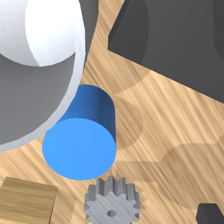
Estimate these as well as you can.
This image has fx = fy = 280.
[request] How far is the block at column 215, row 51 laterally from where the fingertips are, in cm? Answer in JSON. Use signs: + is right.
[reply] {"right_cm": 6.9}
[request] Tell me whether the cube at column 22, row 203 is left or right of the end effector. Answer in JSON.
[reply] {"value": "left"}
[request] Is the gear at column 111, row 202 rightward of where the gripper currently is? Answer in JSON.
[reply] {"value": true}
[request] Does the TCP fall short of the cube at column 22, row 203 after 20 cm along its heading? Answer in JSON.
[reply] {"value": false}
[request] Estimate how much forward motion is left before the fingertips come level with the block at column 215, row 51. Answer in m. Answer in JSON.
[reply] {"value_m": 0.055}
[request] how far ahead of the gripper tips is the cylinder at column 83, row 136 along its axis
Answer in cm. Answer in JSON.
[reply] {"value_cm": 4.3}
